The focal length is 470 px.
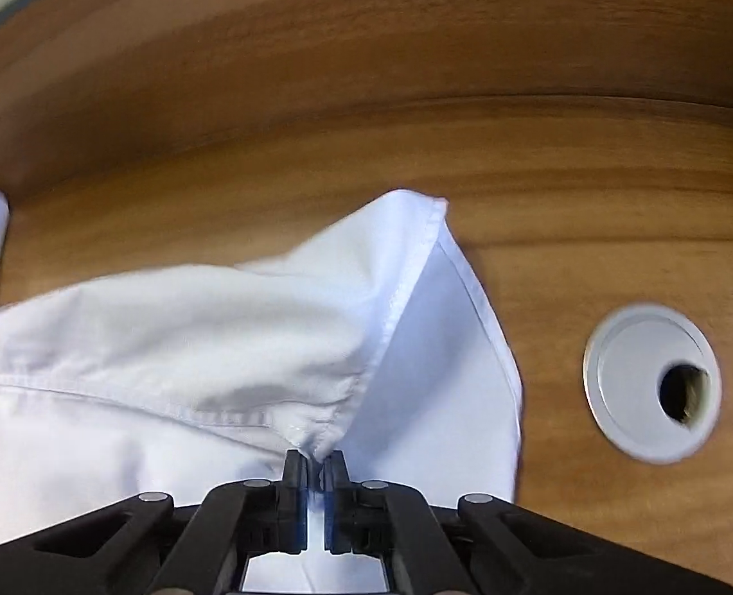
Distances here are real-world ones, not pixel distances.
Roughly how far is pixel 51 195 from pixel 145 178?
0.092m

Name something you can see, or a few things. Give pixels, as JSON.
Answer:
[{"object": "round grey cable grommet", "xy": [651, 382]}]

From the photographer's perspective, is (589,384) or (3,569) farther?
(589,384)

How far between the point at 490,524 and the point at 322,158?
180 millimetres

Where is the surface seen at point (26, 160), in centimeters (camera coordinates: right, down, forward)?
(-22.7, -10.2, 25.5)

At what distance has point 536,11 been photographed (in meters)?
0.169

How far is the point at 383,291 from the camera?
0.552ft

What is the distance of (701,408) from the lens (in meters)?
0.133

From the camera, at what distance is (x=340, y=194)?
0.664 feet

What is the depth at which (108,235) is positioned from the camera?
9.06 inches

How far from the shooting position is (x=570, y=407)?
144 millimetres

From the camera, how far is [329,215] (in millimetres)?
199

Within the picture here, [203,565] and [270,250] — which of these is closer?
[203,565]

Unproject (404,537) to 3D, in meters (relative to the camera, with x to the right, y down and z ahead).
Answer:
(0.007, 0.038, 0.070)

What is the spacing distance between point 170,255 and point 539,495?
0.609 feet

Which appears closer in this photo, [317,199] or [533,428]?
[533,428]

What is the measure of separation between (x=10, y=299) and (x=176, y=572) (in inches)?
10.49

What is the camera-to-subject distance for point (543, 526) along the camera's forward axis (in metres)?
0.072
